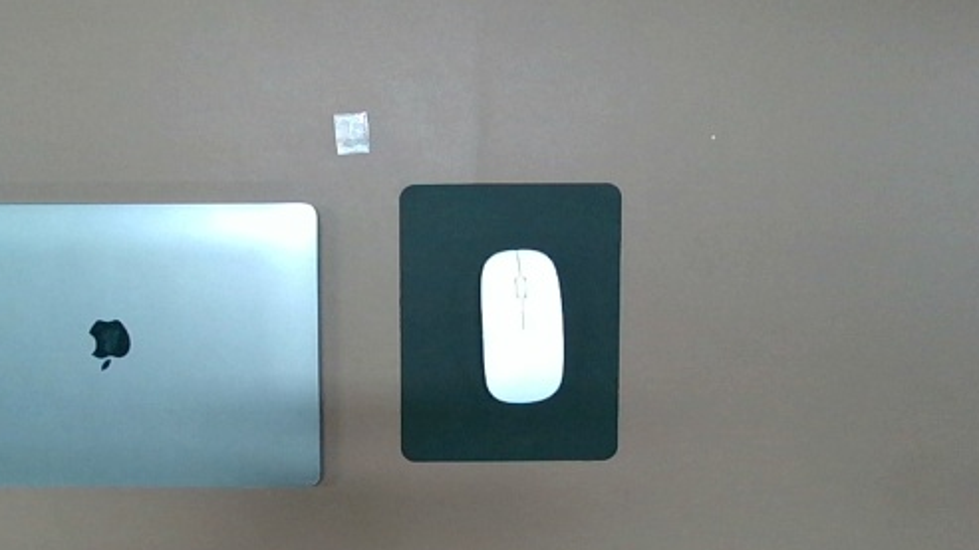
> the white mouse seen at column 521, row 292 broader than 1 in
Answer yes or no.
Yes
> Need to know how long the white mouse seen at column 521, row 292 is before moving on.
About 4 in, I think.
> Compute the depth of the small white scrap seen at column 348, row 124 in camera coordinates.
22 in, roughly.
